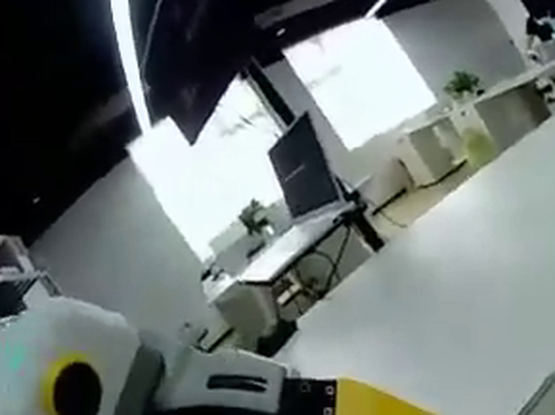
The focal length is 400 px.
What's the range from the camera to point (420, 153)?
Roughly 455.0 cm.

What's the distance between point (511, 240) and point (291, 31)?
Just about 527.4 cm.

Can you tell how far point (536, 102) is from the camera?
371.2 cm from the camera.

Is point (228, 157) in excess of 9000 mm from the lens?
no

